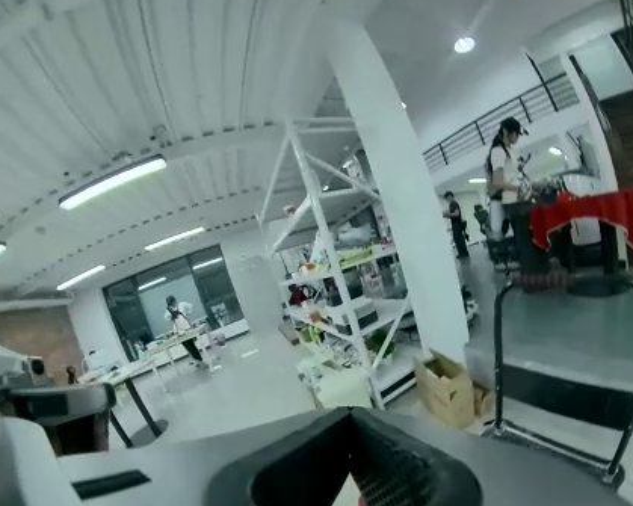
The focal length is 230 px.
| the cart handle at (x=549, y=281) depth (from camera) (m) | 0.44 |
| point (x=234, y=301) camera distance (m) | 5.85 |
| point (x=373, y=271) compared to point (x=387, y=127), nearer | point (x=387, y=127) |
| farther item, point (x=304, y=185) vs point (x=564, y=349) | point (x=304, y=185) |
